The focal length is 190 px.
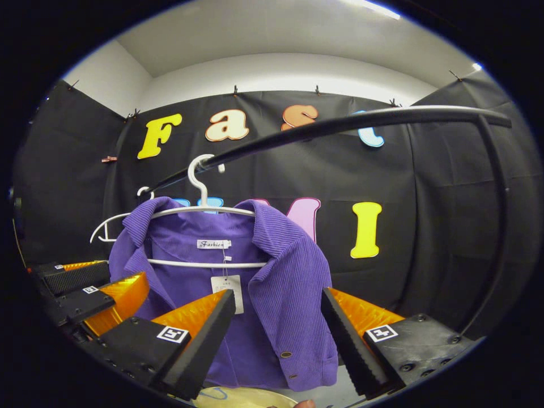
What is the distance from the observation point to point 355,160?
0.82 meters

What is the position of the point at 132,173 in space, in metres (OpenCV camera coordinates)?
(-0.831, -0.214, 0.838)

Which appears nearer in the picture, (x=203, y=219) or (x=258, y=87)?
(x=203, y=219)

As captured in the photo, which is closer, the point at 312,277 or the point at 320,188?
the point at 312,277

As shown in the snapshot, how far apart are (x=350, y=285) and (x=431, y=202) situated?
2.193 ft

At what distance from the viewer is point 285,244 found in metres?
0.26

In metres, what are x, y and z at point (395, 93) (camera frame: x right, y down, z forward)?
(1.110, -1.159, 1.069)

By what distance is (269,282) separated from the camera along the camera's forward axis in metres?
0.25

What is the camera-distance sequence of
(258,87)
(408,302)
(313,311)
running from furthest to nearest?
(258,87) > (408,302) > (313,311)

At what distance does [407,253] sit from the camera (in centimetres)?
73.4

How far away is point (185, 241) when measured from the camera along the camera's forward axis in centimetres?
26.7

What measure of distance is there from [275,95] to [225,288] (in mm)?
1079

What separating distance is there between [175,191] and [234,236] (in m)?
0.69

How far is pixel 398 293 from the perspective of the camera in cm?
70.5

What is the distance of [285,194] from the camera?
81.2cm

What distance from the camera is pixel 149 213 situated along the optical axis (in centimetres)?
22.2

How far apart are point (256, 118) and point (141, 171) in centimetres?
72.9

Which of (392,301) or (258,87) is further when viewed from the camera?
(258,87)

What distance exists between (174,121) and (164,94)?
65.4 centimetres

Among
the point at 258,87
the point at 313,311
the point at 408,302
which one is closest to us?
the point at 313,311

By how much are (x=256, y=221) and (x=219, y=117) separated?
0.88m

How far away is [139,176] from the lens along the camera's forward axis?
834 mm

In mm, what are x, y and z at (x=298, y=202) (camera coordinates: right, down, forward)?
(119, -7, 797)
